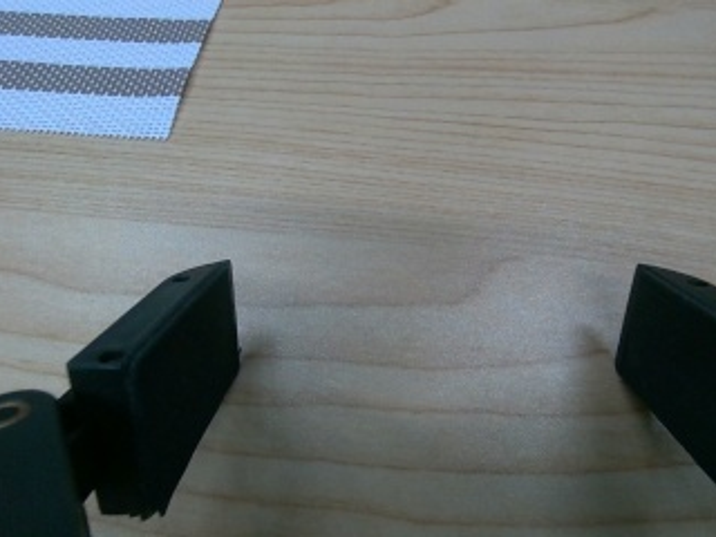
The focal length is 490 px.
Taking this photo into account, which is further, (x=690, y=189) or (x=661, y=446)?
(x=690, y=189)

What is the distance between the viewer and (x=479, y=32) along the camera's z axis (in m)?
0.148

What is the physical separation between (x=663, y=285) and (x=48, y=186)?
0.456ft

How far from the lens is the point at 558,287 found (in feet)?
0.357

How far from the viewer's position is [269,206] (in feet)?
0.396

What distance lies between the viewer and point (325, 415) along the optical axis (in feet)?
0.321

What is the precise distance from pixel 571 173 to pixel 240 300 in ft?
0.290

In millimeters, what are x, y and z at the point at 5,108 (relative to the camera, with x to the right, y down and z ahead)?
(-98, -45, 139)

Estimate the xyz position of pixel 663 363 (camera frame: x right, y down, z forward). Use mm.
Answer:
(50, 16, 78)

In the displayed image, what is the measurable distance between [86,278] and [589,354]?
0.113 m

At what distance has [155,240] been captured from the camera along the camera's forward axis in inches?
4.62

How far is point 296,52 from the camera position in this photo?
146 millimetres

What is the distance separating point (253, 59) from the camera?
0.478 feet

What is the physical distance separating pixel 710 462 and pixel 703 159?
0.089 metres

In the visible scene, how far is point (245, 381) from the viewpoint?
10.2 centimetres

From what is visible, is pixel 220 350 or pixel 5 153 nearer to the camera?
pixel 220 350

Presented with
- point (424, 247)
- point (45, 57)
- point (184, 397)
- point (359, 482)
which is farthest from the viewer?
point (45, 57)

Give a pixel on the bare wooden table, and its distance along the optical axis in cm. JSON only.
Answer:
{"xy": [466, 168], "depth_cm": 12.5}
